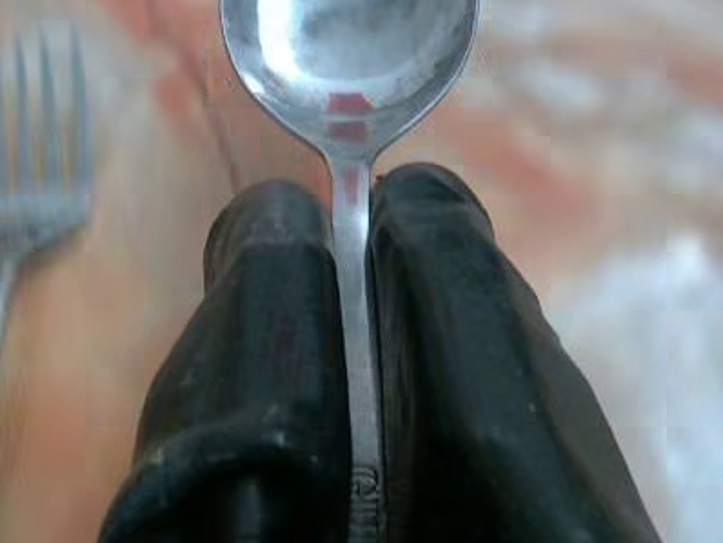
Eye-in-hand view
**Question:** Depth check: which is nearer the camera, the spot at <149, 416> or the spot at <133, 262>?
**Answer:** The spot at <149, 416>

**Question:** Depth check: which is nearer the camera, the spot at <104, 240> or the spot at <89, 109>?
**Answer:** The spot at <104, 240>

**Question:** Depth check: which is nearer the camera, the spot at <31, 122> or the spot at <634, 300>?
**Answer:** The spot at <634, 300>

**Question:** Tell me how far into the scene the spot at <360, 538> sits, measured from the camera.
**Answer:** Roughly 6.9 centimeters

